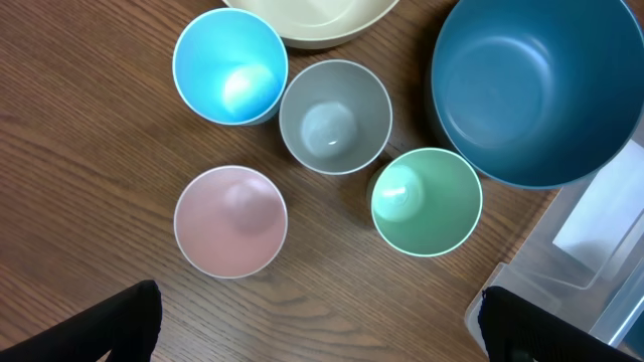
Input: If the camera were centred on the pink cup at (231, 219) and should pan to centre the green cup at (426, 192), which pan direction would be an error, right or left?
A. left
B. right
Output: A
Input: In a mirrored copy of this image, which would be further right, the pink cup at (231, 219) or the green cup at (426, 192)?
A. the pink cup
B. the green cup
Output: A
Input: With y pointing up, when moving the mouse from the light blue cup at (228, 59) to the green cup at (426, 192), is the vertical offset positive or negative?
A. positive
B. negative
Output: B
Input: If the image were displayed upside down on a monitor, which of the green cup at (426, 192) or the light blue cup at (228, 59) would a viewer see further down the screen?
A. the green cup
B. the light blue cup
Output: B
